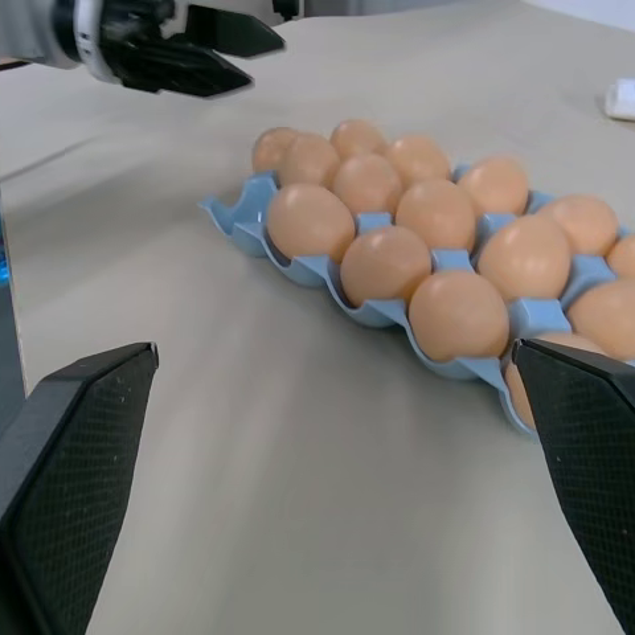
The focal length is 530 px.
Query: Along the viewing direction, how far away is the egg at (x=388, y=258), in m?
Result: 0.251 metres.
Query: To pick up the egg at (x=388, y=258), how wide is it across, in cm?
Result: 4.4 centimetres.
